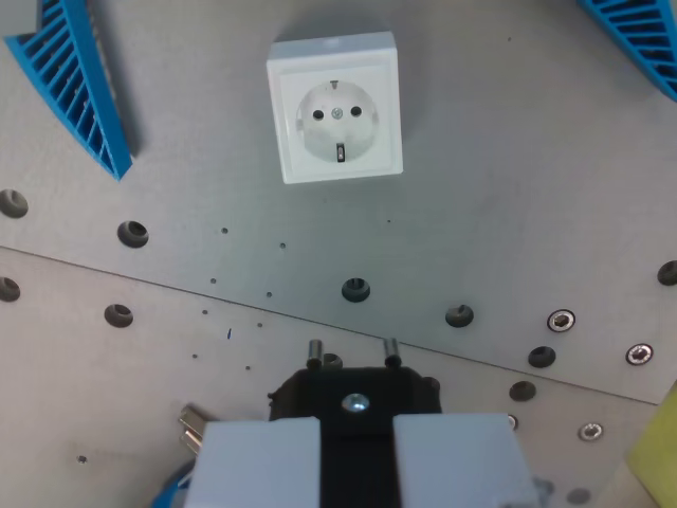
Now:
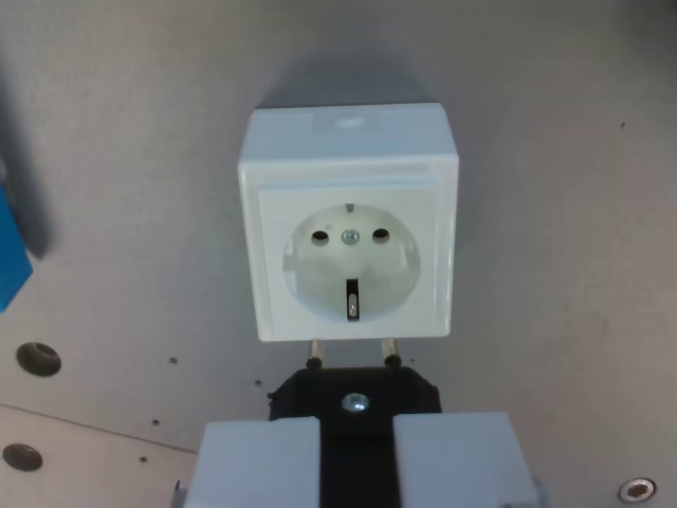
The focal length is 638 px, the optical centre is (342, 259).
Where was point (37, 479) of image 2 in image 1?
[128, 334]
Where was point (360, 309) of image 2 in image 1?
[345, 157]
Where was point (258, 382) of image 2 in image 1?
[283, 245]
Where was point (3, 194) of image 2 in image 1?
[115, 107]
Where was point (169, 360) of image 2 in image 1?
[223, 230]
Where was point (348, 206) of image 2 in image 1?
[333, 83]
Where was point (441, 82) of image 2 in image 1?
[390, 16]
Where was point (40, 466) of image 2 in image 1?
[131, 323]
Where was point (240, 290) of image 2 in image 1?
[268, 173]
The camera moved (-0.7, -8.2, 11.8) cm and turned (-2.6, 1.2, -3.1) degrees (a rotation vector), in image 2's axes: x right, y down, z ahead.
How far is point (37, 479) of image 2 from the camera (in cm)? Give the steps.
Match in image 1: (128, 334)
Lens distortion: small
Without the rotation = (128, 334) rotated by (2.6, -1.2, 3.1) degrees = (111, 293)
Parallax in y = 293 - 479 = -186 px
Pixels from centre = 293 - 259 = 34 px
Depth = (focal length * move down - pixels from centre * move ahead) / parallax = (638 * (-8.2) - 34 * 11.8) / (-186) = (-5231.6 - 401.2) / (-186) = -5632.8 / (-186) = 30.3 cm
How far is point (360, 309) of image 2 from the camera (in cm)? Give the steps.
Match in image 1: (345, 157)
Lens distortion: small
Without the rotation = (345, 157) rotated by (2.6, -1.2, 3.1) degrees = (338, 127)
Parallax in y = 127 - 309 = -182 px
Pixels from centre = 127 - 259 = -132 px
Depth = (focal length * move down - pixels from centre * move ahead) / parallax = (638 * (-8.2) - (-132) * 11.8) / (-182) = (-5231.6 - (-1557.6)) / (-182) = -3674 / (-182) = 20.2 cm
